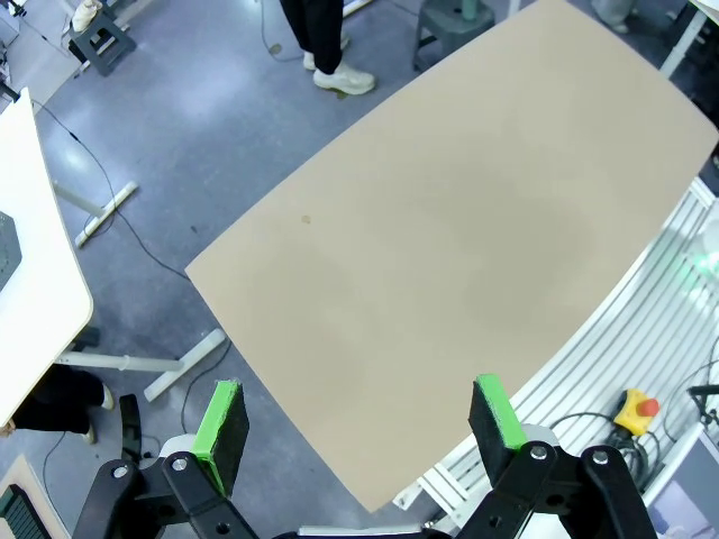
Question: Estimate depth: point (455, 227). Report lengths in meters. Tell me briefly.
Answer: It's about 0.73 m away.

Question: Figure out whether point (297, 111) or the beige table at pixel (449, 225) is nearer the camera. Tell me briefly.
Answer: The beige table at pixel (449, 225) is in front.

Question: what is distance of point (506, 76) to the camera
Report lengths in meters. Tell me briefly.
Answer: It's roughly 0.80 m from the lens.

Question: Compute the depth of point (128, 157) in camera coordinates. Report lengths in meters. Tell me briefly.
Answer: Estimated at 2.02 m.

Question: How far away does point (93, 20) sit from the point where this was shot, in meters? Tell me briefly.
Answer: Looks like 1.90 m.

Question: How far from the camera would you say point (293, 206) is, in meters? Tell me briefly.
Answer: Close to 0.79 m.

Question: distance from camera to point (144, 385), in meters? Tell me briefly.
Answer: Roughly 1.72 m.

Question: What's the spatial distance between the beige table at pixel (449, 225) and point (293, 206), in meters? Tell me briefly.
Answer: Roughly 0.30 m.

